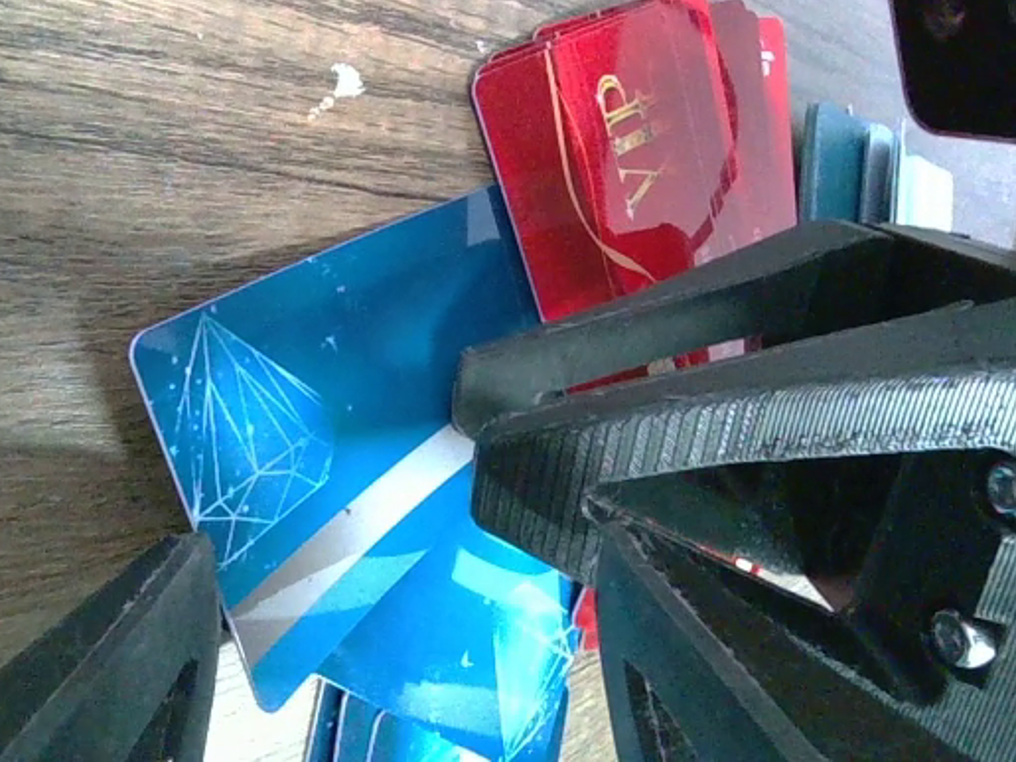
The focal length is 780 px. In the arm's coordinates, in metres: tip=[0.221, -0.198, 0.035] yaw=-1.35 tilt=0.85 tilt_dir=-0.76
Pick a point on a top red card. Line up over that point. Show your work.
Top red card: at (604, 121)
Where the gripper would land: (297, 534)
Offset right in the picture ≈ 0.070 m
Offset up in the picture ≈ 0.069 m
Picture right, in the arm's axes = (cos(yaw), sin(yaw)) = (cos(-1.35), sin(-1.35)) = (0.219, -0.976)
Picture up, in the arm's axes = (-sin(yaw), cos(yaw)) = (0.976, 0.219)
Move = offset right × picture right + offset up × picture up = 0.070 × (0.219, -0.976) + 0.069 × (0.976, 0.219) = (0.083, -0.053) m
Goal = tip + move = (0.221, -0.198) + (0.083, -0.053) = (0.304, -0.251) m
Distance to move = √(0.083² + (-0.053)²) = 0.098 m
Lined up before the move (within 0.02 m)? 0.098 ≥ 0.02, so no
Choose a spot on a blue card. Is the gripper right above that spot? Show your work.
Blue card: at (298, 391)
Where the gripper would land: (297, 534)
Offset right in the picture ≈ 0.001 m
Offset up in the picture ≈ 0.021 m
Picture right, in the arm's axes = (cos(yaw), sin(yaw)) = (cos(-1.35), sin(-1.35)) = (0.219, -0.976)
Picture up, in the arm's axes = (-sin(yaw), cos(yaw)) = (0.976, 0.219)
Move = offset right × picture right + offset up × picture up = 0.001 × (0.219, -0.976) + 0.021 × (0.976, 0.219) = (0.021, 0.004) m
Goal = tip + move = (0.221, -0.198) + (0.021, 0.004) = (0.242, -0.194) m
Distance to move = √(0.021² + 0.004²) = 0.021 m
Lined up (within 0.02 m)? 0.021 ≥ 0.02, so no
